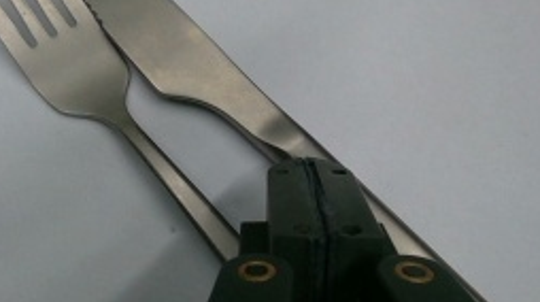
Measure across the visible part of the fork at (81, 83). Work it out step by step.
Real span: about 2.2 cm
Opposite edges: (52, 104), (121, 57)
Span in the image = sqrt((121 - 52)^2 + (104 - 57)^2) = 83 px
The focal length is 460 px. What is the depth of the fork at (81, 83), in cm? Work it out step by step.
Distance = focal length * real span / span in the image = 460 * 2.2 / 83 = 12.2 cm
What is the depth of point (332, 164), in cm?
9.9
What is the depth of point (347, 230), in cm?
7.9
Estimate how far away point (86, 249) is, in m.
0.107
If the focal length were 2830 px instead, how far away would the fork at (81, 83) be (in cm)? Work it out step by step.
Distance = focal length * real span / span in the image = 2830 * 2.2 / 83 = 75.0 cm
